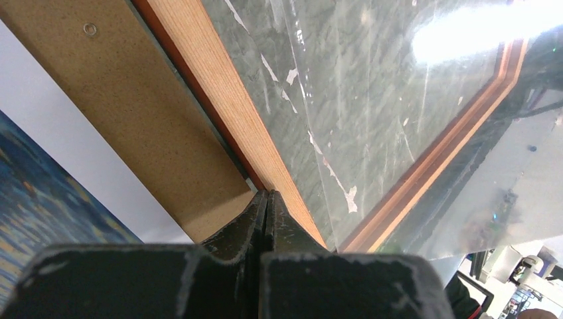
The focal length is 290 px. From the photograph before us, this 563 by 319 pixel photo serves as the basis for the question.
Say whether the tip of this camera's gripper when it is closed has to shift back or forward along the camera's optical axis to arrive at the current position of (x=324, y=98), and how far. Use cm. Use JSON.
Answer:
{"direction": "forward", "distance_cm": 2.4}

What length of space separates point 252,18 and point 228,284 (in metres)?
0.114

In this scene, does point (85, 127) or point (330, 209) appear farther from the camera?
point (330, 209)

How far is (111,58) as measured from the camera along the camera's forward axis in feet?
0.297

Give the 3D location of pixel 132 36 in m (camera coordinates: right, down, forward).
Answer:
(-0.047, -0.040, 0.090)

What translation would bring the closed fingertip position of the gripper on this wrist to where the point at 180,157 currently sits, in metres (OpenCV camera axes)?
(-0.036, -0.019, -0.029)

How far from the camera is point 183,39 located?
91 millimetres

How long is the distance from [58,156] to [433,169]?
0.319 metres

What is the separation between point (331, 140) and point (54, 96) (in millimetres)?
149

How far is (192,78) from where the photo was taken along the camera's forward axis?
0.332 ft

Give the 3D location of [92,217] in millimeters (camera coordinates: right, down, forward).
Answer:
(-73, 22, 110)

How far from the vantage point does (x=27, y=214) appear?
0.098 m

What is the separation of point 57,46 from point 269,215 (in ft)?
0.277

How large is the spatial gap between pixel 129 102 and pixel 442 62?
25.3 cm

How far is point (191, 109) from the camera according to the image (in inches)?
4.46

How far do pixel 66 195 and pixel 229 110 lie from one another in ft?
0.216

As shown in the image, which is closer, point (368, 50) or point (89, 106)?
point (89, 106)

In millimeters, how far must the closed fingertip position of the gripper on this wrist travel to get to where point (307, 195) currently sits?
59

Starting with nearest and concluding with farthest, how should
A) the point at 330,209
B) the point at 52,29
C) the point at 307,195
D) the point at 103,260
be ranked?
1. the point at 103,260
2. the point at 52,29
3. the point at 307,195
4. the point at 330,209

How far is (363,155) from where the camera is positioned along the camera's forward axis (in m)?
0.227

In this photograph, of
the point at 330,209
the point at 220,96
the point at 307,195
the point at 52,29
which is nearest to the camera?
the point at 52,29

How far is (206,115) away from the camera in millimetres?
117

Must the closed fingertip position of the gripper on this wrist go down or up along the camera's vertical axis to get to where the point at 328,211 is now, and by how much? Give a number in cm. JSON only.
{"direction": "down", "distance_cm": 2.2}

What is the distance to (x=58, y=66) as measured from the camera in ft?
0.280

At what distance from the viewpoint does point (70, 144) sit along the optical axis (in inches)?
3.76

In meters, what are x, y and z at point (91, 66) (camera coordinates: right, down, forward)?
(-0.059, -0.030, 0.089)

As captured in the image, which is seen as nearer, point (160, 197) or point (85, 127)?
point (85, 127)
